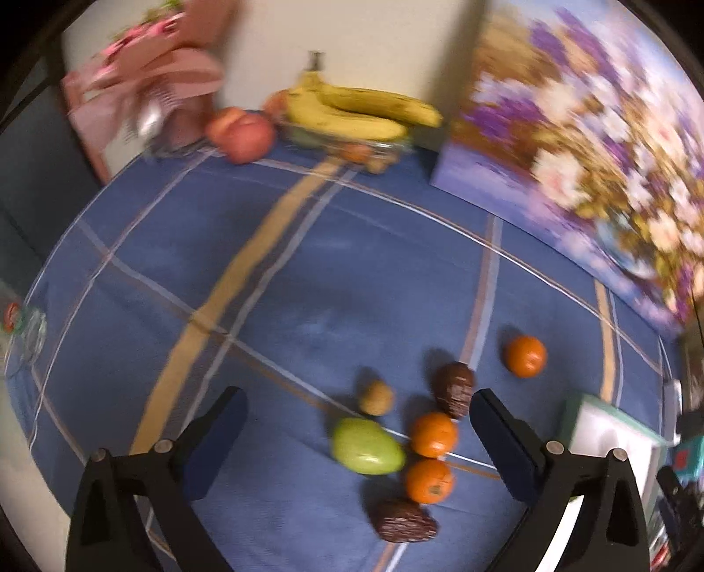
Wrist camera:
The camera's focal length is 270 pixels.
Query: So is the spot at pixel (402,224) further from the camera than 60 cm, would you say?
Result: no
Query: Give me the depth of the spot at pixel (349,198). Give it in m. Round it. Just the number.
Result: 0.29
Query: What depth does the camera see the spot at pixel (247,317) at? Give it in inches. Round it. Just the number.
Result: 9
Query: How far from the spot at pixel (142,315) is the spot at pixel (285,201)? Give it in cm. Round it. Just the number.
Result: 20
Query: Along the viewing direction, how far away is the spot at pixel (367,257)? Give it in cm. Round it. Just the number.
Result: 26
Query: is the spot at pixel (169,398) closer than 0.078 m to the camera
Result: no
